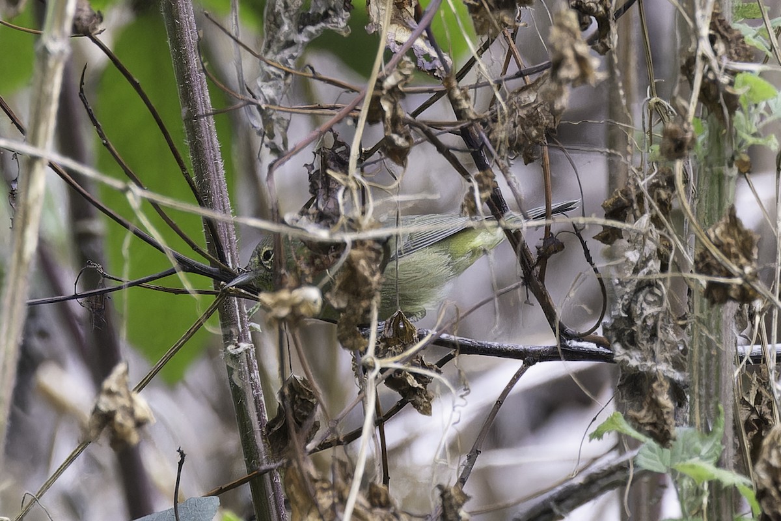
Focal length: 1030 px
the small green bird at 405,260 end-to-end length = 12cm
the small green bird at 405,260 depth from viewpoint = 33cm
